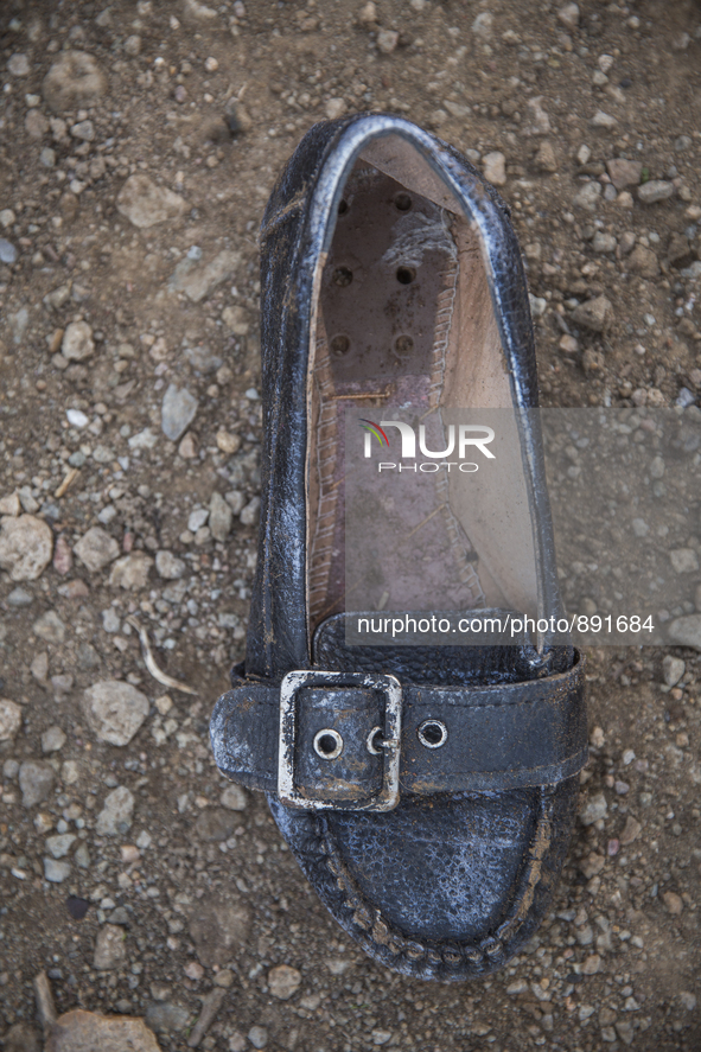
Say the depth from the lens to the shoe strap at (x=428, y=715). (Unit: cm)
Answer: 24.1 cm
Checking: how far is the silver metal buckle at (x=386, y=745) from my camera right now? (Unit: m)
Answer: 0.238 m
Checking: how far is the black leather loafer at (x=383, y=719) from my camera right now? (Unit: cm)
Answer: 23.9 cm
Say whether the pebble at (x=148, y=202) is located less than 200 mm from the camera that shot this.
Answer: nope
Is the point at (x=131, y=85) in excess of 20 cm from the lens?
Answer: yep
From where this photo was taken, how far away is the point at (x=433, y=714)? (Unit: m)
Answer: 0.241 m
